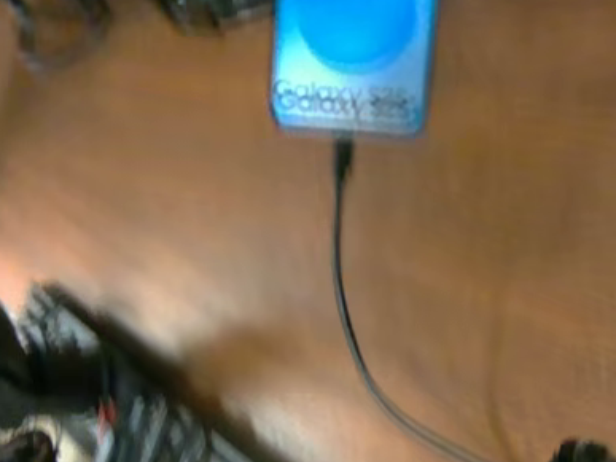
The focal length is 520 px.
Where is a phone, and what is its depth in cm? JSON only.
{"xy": [354, 31], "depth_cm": 24.3}
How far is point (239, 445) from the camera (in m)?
0.359
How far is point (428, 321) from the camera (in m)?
0.299
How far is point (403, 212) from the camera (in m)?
0.324
